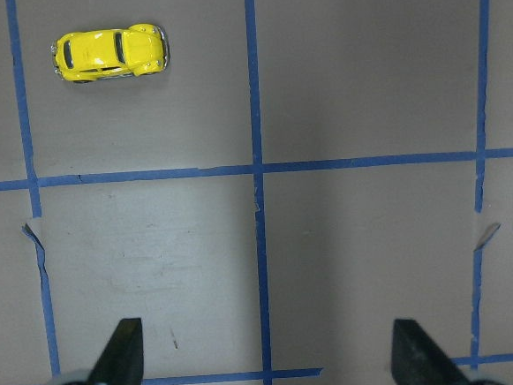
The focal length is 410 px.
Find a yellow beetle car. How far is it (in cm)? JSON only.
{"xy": [86, 56], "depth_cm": 39.3}
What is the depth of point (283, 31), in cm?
42.2
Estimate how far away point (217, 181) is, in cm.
44.3
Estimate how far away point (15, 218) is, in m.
0.45
